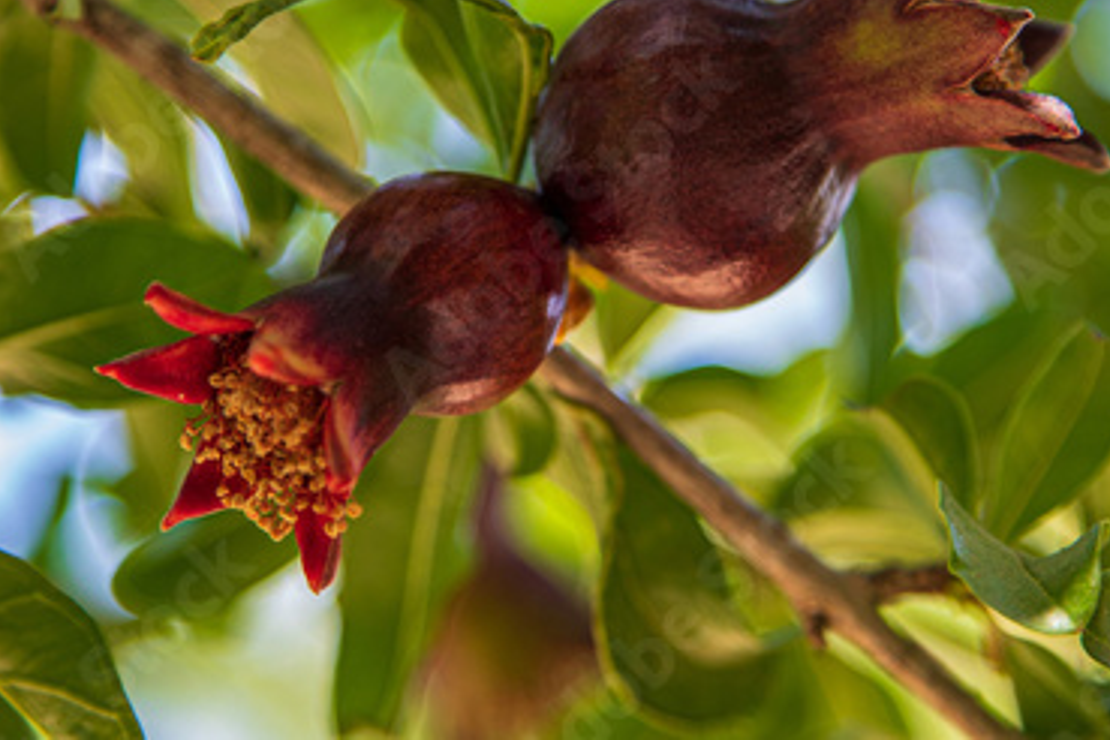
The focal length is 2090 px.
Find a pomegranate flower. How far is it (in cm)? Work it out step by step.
Pixel: (356, 353)
Opposite edges: (163, 521), (548, 221)
Span in the image = sqrt((548 - 163)^2 + (521 - 221)^2) = 488 px
Actual span: about 4.6 cm
Depth = focal length * actual span / span in the image = 2090 * 4.6 / 488 = 19.7 cm
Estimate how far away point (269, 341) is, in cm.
18.6
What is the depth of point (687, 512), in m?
0.243
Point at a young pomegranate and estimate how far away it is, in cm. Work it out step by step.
Pixel: (789, 97)
Opposite edges: (548, 206), (1030, 13)
Span in the image = sqrt((1030 - 548)^2 + (206 - 13)^2) = 519 px
Actual span: about 5.1 cm
Depth = focal length * actual span / span in the image = 2090 * 5.1 / 519 = 20.5 cm
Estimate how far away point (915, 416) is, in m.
0.247
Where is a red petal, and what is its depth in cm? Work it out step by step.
Pixel: (169, 371)
Opposite edges: (97, 371), (218, 368)
Span in the image = sqrt((218 - 97)^2 + (371 - 368)^2) = 121 px
Actual span: about 1.1 cm
Depth = focal length * actual span / span in the image = 2090 * 1.1 / 121 = 19.0 cm
